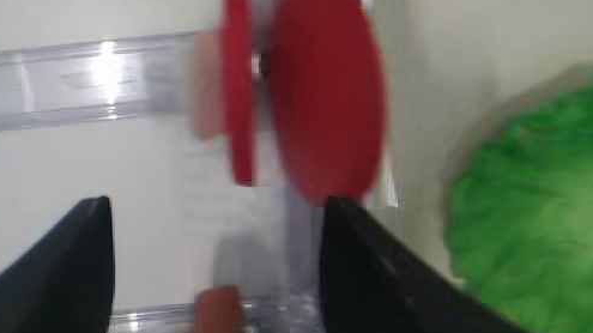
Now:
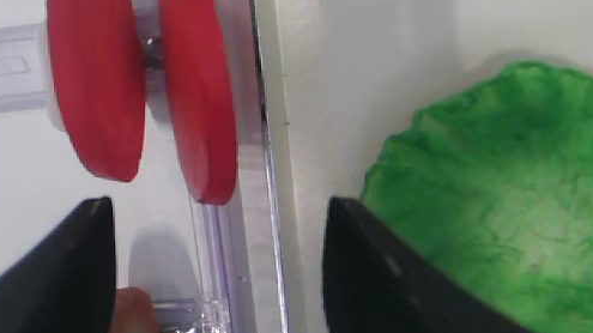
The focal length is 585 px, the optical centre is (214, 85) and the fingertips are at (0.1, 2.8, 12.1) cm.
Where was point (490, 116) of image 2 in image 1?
[573, 124]
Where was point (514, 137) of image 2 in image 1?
[590, 143]
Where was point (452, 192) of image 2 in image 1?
[534, 193]
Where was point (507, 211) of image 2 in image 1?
[579, 210]
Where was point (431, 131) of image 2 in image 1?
[523, 138]
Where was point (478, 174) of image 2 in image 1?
[558, 177]
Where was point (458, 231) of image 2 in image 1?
[533, 228]
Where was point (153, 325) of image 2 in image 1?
[237, 320]
